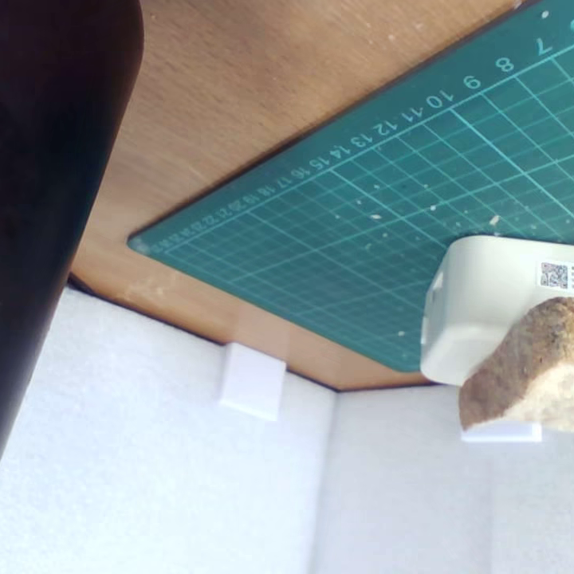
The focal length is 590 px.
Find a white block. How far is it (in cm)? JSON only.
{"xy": [253, 369], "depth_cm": 63.4}
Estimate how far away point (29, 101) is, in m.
0.149
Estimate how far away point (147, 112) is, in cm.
30.1
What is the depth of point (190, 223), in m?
0.396
